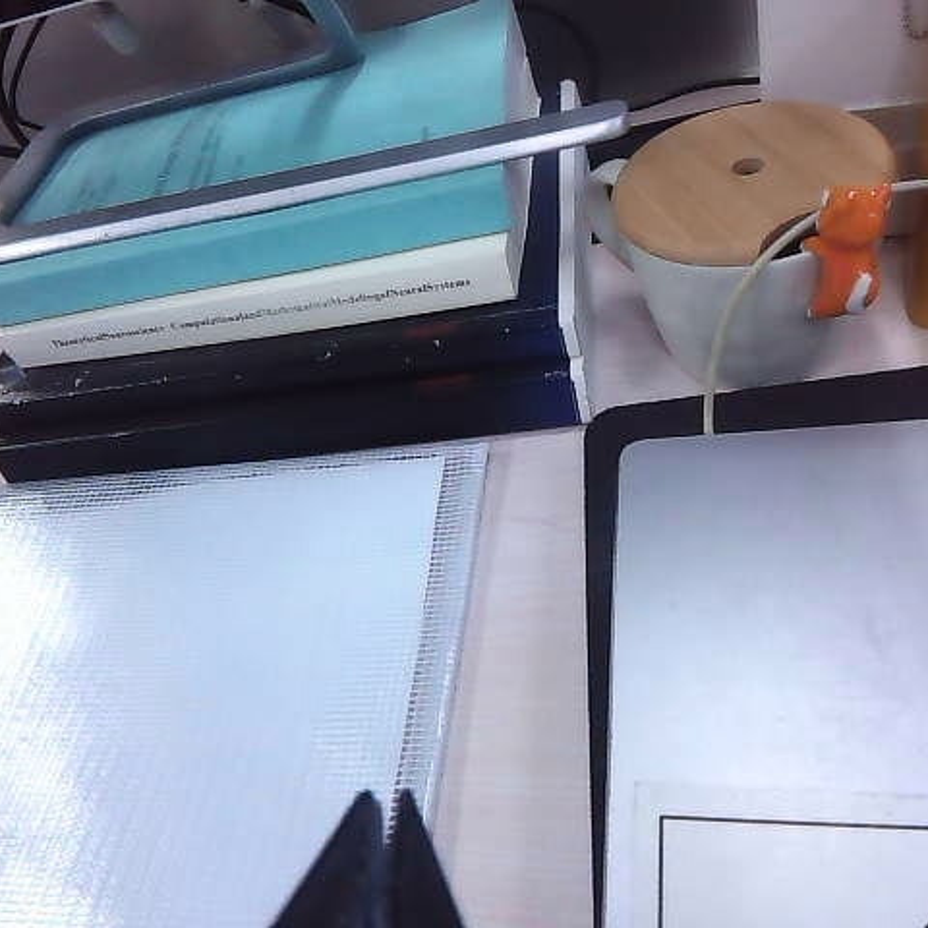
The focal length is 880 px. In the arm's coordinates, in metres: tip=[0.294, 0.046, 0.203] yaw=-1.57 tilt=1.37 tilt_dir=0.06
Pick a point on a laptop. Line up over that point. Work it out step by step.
Laptop: at (841, 660)
Spot straight below the gripper: below the image
Error right in the image ≈ 0.077 m
Error up in the image ≈ 0.105 m
Image right, in the arm's axes = (cos(yaw), sin(yaw)) = (cos(-1.57), sin(-1.57)) = (0.001, -1.000)
Image up, in the arm's axes = (-sin(yaw), cos(yaw)) = (1.000, 0.001)
Move = error right × image right + error up × image up = 0.077 × (0.001, -1.000) + 0.105 × (1.000, 0.001) = (0.105, -0.077) m
New position = tip + move = (0.294, 0.046) + (0.105, -0.077) = (0.399, -0.031) m
Distance to move = √(0.105² + (-0.077)²) = 0.130 m
Already lined up (within 0.02 m)? 0.130 ≥ 0.02, so no
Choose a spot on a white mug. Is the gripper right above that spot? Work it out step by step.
White mug: at (696, 310)
Spot straight below the gripper: below the image
Error right in the image ≈ 0.061 m
Error up in the image ≈ 0.244 m
Image right, in the arm's axes = (cos(yaw), sin(yaw)) = (cos(-1.57), sin(-1.57)) = (0.001, -1.000)
Image up, in the arm's axes = (-sin(yaw), cos(yaw)) = (1.000, 0.001)
Move = error right × image right + error up × image up = 0.061 × (0.001, -1.000) + 0.244 × (1.000, 0.001) = (0.244, -0.061) m
New position = tip + move = (0.294, 0.046) + (0.244, -0.061) = (0.538, -0.015) m
Distance to move = √(0.244² + (-0.061)²) = 0.252 m
Lined up (within 0.02 m)? 0.252 ≥ 0.02, so no
